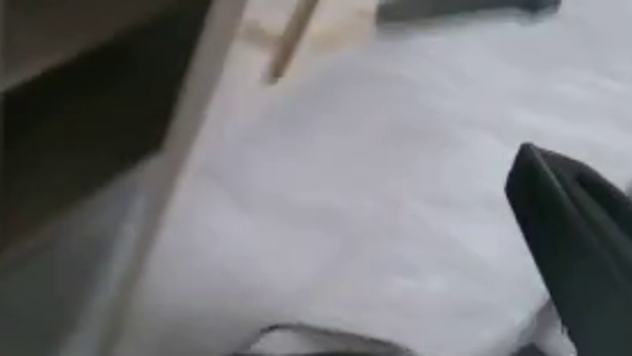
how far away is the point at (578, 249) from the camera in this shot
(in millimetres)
approx. 112 millimetres
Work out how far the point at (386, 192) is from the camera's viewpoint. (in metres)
approx. 1.165 metres
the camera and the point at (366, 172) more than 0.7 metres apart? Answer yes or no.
yes
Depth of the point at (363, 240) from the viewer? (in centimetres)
approx. 109.8 centimetres
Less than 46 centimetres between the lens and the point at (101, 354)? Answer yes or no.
no
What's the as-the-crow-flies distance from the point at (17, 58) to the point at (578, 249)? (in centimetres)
approx. 53.0 centimetres
